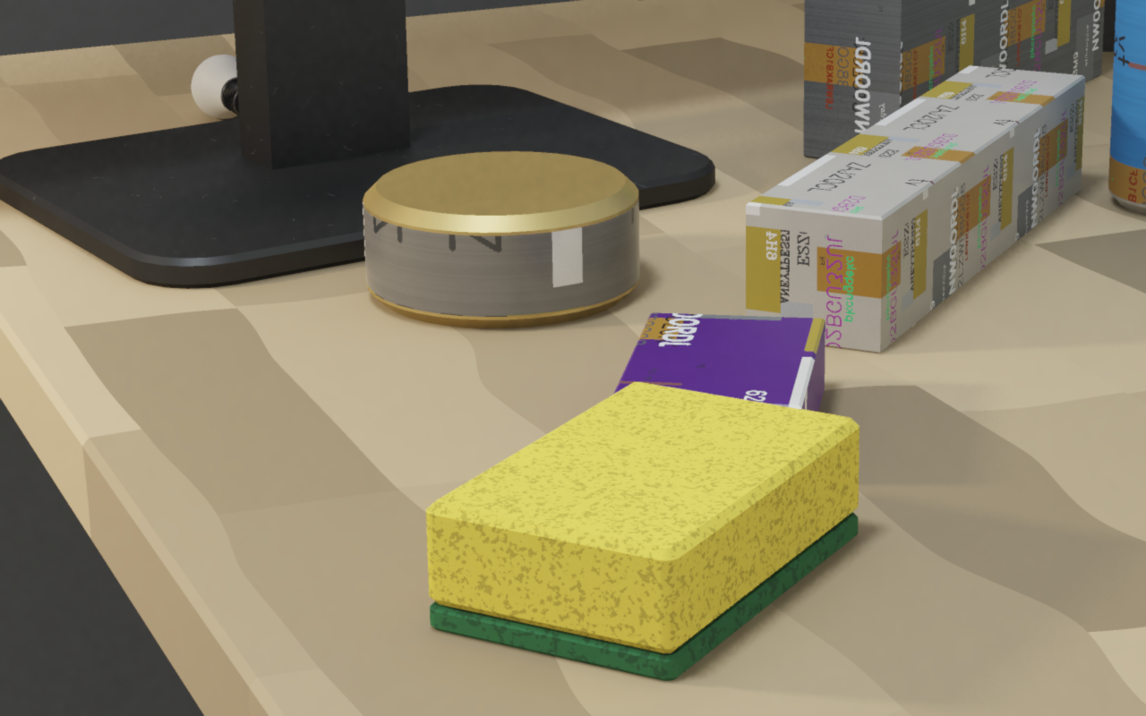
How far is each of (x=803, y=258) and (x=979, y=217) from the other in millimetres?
90

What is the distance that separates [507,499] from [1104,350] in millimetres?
255

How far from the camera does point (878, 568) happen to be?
2.208ft

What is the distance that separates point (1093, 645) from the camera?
2.065ft

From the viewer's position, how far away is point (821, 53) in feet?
3.37

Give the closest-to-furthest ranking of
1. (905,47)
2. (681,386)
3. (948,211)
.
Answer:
(681,386)
(948,211)
(905,47)

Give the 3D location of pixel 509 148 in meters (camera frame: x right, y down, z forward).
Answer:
(-0.023, -0.075, 1.022)

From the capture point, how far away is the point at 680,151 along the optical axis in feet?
3.32

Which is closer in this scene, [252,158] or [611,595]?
[611,595]

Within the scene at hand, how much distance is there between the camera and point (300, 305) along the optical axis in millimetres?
880

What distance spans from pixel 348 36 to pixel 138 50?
0.26 meters

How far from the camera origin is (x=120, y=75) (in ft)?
3.91

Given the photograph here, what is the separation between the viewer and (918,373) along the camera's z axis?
808mm

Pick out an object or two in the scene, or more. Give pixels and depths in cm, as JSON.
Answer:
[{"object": "bulb", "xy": [217, 87], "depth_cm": 109.8}, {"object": "monitor", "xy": [305, 153], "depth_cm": 100.4}]

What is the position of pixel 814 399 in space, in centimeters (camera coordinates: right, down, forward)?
(6.4, 1.1, 76.0)

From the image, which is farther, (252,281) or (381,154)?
(381,154)

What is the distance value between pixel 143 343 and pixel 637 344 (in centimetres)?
16.4

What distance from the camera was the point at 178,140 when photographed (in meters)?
1.04
